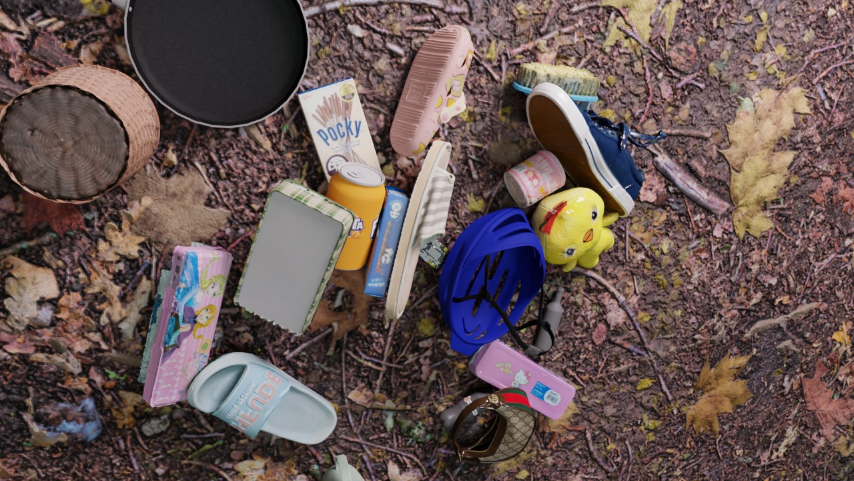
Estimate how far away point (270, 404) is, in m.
0.88
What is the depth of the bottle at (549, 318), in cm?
107.0
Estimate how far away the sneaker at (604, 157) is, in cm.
95.6
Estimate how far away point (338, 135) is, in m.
0.87
